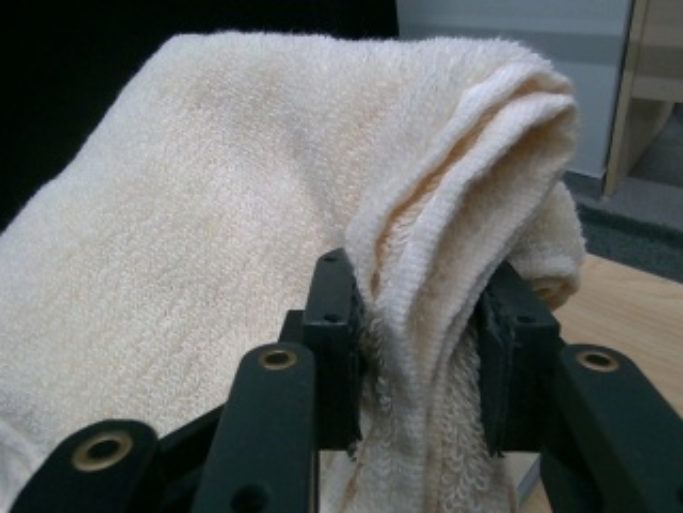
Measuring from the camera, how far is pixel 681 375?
1.084ft

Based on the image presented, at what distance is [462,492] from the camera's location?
0.276 feet

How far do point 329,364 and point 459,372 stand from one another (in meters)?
0.027

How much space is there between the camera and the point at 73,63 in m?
0.797

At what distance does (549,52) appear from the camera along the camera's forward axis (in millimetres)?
1217

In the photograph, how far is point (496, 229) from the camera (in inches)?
3.35

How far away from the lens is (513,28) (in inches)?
48.52

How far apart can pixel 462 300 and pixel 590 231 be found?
4.590 feet

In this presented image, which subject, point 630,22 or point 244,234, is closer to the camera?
point 244,234

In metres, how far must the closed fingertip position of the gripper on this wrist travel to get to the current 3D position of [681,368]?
0.338

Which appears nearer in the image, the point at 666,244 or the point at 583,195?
the point at 666,244

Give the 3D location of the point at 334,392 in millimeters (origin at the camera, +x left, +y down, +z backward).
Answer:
(1, 22, -77)

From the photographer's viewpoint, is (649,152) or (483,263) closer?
(483,263)

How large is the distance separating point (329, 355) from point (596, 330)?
373 mm

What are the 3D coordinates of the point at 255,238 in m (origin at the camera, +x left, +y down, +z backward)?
(0.024, -0.005, -0.134)

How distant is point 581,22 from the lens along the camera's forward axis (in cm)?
112.7

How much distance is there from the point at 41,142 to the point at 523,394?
36.77 inches

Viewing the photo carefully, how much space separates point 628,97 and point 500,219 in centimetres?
137.0

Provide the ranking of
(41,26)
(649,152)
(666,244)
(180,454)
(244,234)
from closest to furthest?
1. (180,454)
2. (244,234)
3. (41,26)
4. (666,244)
5. (649,152)

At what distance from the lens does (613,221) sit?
51.36 inches

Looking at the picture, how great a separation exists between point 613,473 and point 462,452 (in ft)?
0.124

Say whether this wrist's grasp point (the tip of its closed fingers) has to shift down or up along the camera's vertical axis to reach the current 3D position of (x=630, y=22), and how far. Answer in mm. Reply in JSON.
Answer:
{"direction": "up", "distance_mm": 568}

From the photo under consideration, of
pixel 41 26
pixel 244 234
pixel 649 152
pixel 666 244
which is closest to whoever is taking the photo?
pixel 244 234

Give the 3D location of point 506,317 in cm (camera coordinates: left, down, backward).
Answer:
(-2.7, 1.0, -7.5)

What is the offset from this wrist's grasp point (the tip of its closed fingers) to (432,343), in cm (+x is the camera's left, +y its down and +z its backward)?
(-0.1, 0.9, 2.8)

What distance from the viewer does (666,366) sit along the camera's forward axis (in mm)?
338

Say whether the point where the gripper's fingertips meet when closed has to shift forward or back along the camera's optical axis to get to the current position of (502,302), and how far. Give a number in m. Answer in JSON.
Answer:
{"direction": "back", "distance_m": 0.033}
